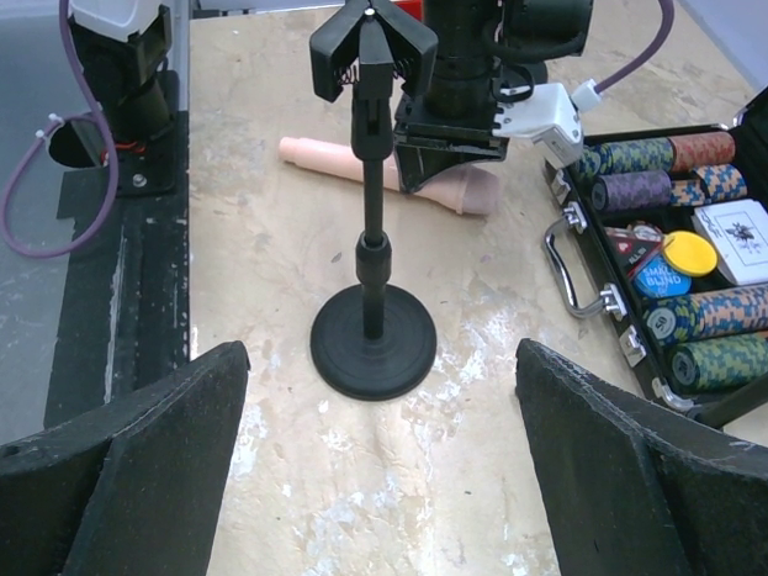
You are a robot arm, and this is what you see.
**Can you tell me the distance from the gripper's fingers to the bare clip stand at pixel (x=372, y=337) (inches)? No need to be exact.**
Estimated at 12 in.

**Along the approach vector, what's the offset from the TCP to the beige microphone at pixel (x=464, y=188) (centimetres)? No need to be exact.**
The beige microphone at pixel (x=464, y=188) is 35 cm ahead.

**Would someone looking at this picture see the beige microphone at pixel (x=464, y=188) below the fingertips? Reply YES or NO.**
NO.

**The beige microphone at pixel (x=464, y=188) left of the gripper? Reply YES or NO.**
NO

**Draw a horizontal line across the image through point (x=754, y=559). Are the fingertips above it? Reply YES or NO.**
YES.

